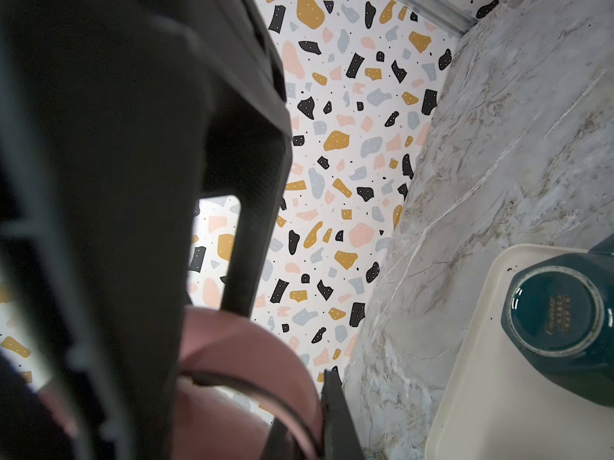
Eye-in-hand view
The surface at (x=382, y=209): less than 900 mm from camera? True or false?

true

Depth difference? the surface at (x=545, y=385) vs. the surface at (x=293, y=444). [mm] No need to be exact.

147 mm

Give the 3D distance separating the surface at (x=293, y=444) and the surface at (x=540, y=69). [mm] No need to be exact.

483 mm

